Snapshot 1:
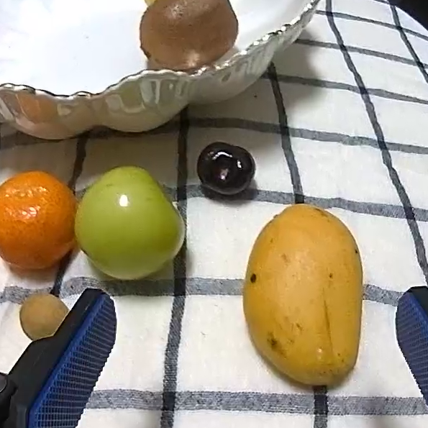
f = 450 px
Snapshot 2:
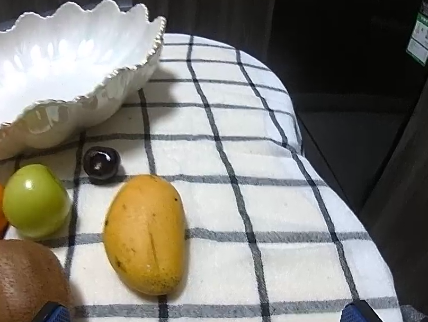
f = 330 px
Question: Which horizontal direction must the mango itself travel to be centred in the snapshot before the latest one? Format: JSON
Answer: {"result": "left"}

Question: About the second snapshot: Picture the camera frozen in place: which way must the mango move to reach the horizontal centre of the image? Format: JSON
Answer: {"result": "right"}

